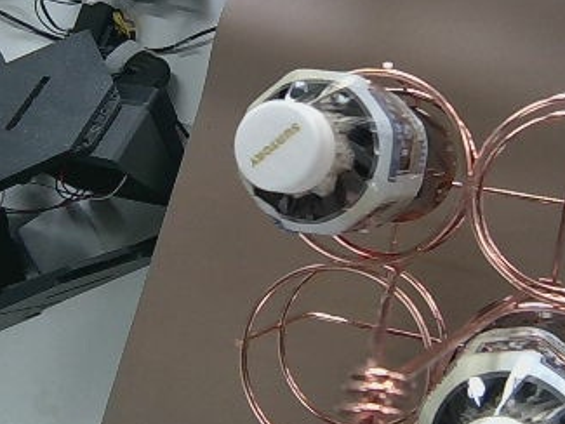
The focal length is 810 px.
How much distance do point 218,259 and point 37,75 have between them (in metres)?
0.190

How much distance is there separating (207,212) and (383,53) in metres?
0.164

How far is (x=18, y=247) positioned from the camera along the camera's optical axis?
681mm

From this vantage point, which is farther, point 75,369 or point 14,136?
point 75,369

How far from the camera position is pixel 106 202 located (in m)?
0.678

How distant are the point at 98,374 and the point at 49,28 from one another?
0.993 feet

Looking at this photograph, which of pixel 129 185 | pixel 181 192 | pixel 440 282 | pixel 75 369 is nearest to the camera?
pixel 440 282

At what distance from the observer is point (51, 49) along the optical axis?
60.1 centimetres

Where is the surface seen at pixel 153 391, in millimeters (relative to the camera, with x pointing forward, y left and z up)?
(575, 90, -126)

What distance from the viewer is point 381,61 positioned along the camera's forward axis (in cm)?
54.5

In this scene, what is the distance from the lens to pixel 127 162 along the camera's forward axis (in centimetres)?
55.1

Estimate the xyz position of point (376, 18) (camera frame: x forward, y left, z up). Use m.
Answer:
(0.545, -0.064, 0.132)

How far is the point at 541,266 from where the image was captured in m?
0.523

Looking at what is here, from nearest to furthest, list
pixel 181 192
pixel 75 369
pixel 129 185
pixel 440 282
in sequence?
pixel 440 282
pixel 181 192
pixel 129 185
pixel 75 369

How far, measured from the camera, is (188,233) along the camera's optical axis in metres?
0.570

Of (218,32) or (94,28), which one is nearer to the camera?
(218,32)

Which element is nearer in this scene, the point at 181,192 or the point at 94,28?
the point at 181,192

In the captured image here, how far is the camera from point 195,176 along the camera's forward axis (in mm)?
569

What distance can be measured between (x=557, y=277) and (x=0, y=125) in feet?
1.272

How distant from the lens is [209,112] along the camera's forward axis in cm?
56.8

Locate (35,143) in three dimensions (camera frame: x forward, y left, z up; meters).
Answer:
(0.546, 0.168, 0.047)

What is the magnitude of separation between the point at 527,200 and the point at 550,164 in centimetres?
2.8

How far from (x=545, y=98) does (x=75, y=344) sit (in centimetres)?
42.9
